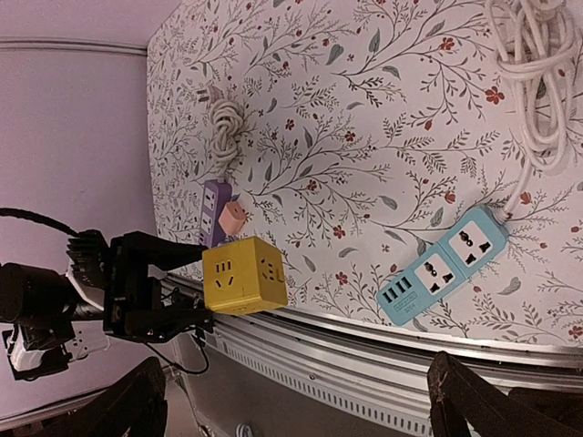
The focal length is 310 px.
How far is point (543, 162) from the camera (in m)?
0.222
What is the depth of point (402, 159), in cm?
32.8
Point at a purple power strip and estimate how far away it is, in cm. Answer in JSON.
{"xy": [217, 191], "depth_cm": 53.4}
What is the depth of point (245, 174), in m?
0.521
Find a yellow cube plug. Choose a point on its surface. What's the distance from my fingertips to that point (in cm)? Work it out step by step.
Where the fingertips would meet: at (296, 377), depth ≈ 9.3 cm
Yellow cube plug: at (243, 269), depth ≈ 26.0 cm
Ahead = object depth − fingertip depth = 26.0 − 9.3 = 16.7 cm
Right of the fingertips ≈ -4.3 cm
Down from the fingertips ≈ -0.8 cm
Straight-line distance = √(ahead² + right² + down²) = √(16.7² + (-4.3)² + (-0.8)²) = 17.3 cm
